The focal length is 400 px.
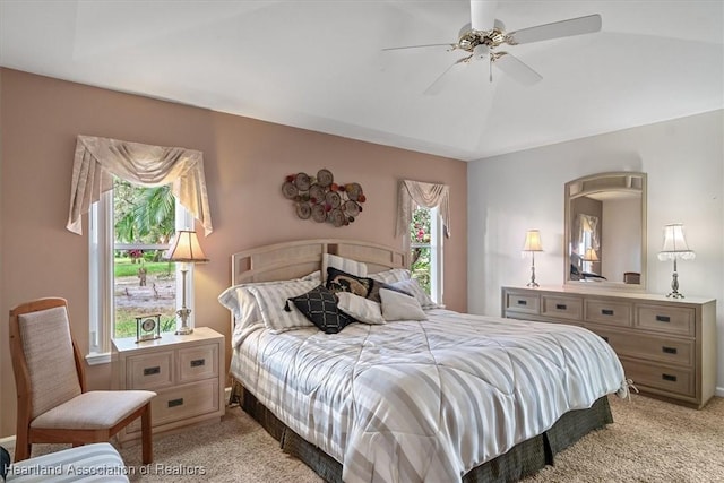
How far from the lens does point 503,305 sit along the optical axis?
4.61m

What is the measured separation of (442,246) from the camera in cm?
545

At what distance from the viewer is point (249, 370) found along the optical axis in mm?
3004

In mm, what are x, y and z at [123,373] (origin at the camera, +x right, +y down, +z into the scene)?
(-1585, 881, 2666)

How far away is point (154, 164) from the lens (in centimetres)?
325

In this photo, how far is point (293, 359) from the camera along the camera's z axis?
2.53 m

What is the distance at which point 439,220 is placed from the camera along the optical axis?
5.45m

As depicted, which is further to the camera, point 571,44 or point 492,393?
point 571,44

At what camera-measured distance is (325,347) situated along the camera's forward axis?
2.57m

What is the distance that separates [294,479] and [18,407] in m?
1.48

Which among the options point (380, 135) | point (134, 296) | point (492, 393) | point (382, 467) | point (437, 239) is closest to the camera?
point (382, 467)

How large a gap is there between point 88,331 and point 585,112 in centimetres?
484

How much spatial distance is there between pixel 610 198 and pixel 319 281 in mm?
3230

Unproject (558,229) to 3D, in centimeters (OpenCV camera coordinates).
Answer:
(234, -15, 477)

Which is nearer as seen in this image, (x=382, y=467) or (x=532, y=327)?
(x=382, y=467)

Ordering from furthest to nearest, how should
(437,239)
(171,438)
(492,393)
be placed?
(437,239), (171,438), (492,393)

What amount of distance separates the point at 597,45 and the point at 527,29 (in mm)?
1329

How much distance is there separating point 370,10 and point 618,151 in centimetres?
315

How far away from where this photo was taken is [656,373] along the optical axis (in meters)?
3.52

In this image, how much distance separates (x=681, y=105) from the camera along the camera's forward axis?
3.64 metres

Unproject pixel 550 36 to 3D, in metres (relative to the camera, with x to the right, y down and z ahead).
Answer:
(1.10, -1.19, 2.33)

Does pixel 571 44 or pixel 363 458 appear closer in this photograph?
pixel 363 458

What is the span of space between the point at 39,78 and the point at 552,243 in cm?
514
